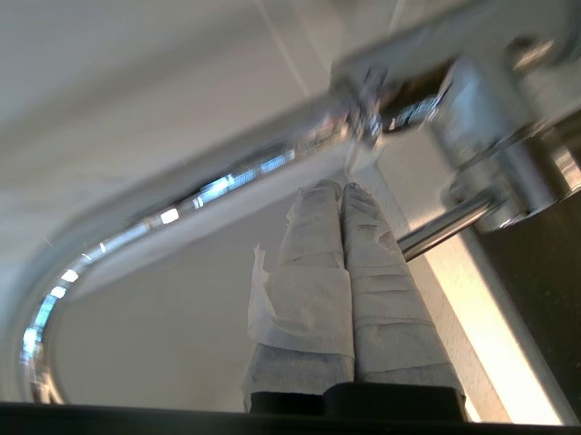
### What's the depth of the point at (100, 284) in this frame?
I'd say 22.8 inches.

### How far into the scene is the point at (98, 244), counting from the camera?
Looks like 6.5 inches.

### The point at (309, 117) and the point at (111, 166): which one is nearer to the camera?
The point at (309, 117).

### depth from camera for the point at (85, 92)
Maybe 7.3 inches.

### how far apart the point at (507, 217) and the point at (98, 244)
The distance is about 6.9 inches.

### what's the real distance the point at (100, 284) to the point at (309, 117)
Looks like 20.6 inches.

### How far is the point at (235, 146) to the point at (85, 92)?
That's roughly 3.2 inches.

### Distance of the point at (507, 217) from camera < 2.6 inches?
no

